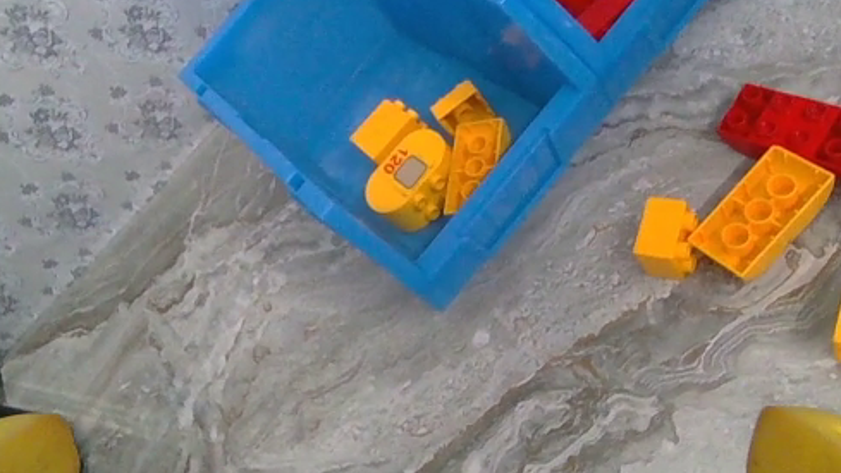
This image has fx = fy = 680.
From the orange-yellow brick at (x=662, y=250), is the gripper toward the left or right edge of the image?
Left
So in this frame, is the gripper off to the right or the left of the yellow lego at (x=781, y=195)?
Left
